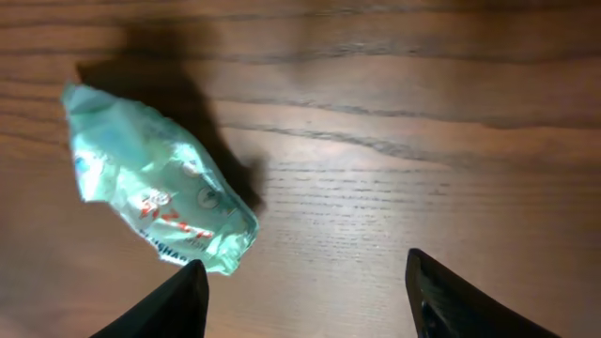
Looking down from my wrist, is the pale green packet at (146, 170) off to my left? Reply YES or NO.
YES.

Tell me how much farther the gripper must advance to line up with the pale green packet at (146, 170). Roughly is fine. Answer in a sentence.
Looking down the gripper's axis, the fingertips are behind the pale green packet at (146, 170) by 5 cm.

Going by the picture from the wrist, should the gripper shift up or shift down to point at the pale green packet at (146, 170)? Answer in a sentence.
For pointing at the pale green packet at (146, 170), the required shift in the wrist image is up.

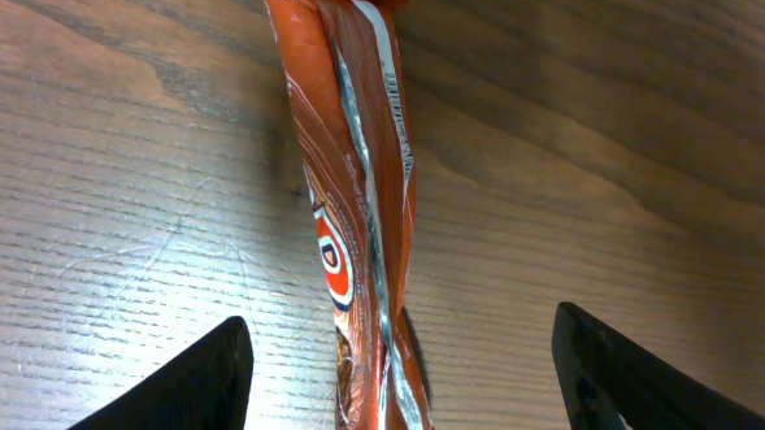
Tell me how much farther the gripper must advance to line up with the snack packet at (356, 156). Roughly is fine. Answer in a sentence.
Looking down the gripper's axis, the fingertips are behind the snack packet at (356, 156) by 3 cm.

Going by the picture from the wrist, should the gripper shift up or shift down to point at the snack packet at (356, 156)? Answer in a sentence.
For pointing at the snack packet at (356, 156), the required shift in the wrist image is up.

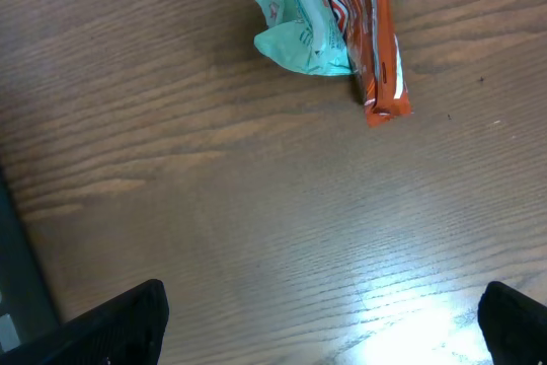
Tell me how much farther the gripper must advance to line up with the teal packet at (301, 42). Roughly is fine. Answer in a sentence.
Looking down the gripper's axis, the fingertips are behind the teal packet at (301, 42) by 17 cm.

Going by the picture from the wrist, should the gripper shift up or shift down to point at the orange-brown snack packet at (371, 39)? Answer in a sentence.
For pointing at the orange-brown snack packet at (371, 39), the required shift in the wrist image is up.

